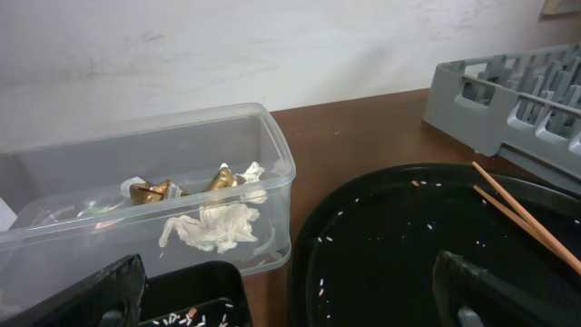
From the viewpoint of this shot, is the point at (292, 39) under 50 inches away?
Yes
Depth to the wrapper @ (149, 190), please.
~13.8 inches
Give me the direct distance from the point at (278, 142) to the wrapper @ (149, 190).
~6.7 inches
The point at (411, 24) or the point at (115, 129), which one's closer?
The point at (115, 129)
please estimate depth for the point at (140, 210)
~8.8 inches
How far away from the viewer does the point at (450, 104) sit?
~19.7 inches
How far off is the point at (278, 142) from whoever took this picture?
~11.9 inches
